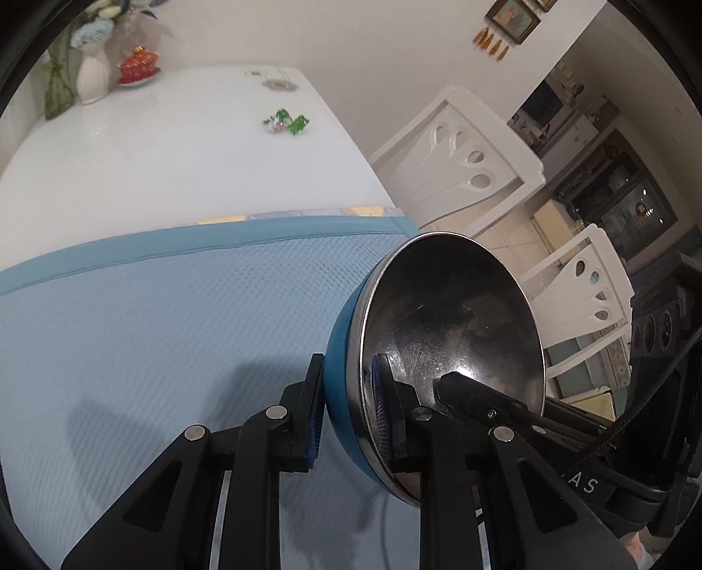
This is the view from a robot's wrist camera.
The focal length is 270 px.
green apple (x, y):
Green apple not found
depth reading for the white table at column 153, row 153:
267 millimeters
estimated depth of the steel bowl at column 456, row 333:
149 millimeters
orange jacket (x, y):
Not in this picture
